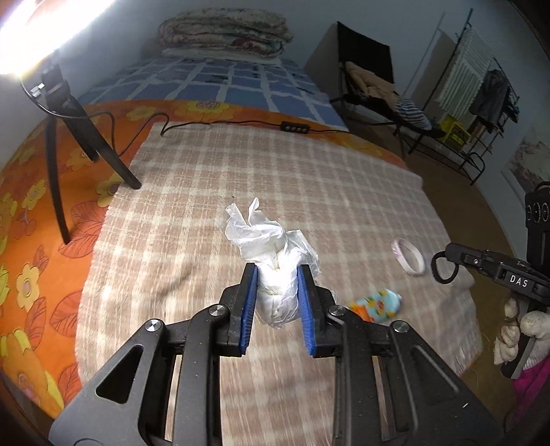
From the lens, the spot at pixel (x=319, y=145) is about 40.8 centimetres away.
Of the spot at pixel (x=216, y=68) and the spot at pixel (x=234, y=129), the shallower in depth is the spot at pixel (x=234, y=129).
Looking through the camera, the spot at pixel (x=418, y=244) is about 33.1 centimetres away.
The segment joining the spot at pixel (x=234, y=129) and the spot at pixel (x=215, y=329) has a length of 35.2 centimetres.
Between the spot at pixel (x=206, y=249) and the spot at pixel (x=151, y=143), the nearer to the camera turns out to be the spot at pixel (x=206, y=249).
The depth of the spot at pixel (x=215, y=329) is 7.0 centimetres.
